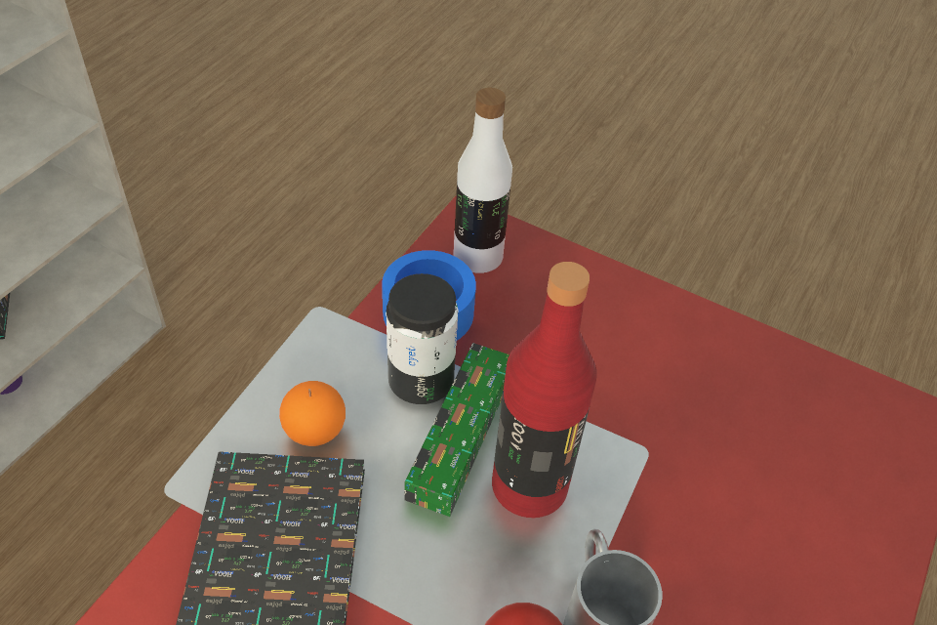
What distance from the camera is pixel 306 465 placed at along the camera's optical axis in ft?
2.959

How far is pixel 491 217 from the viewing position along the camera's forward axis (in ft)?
3.404

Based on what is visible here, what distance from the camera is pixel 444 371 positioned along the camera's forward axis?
943 mm

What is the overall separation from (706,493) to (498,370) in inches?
9.47

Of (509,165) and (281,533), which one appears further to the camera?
(509,165)

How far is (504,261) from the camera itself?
3.671 ft

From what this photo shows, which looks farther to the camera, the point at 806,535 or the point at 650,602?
the point at 806,535

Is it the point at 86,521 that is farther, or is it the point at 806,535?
the point at 86,521

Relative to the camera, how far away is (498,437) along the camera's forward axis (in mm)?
853

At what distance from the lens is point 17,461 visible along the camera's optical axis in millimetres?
1920

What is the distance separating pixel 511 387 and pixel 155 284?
168.4 centimetres

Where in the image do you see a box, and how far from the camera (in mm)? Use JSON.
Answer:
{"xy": [458, 432], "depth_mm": 915}

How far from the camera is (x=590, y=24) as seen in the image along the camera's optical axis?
10.107 ft

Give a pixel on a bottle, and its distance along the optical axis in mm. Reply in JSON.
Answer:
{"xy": [483, 187], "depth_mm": 1003}

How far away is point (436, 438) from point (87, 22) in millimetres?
2575

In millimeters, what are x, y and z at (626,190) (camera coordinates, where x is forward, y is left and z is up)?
(2554, -431, 333)

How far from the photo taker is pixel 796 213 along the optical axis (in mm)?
2527

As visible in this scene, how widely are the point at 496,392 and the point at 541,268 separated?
221mm

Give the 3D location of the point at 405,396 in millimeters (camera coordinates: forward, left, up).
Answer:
(966, 65, -87)
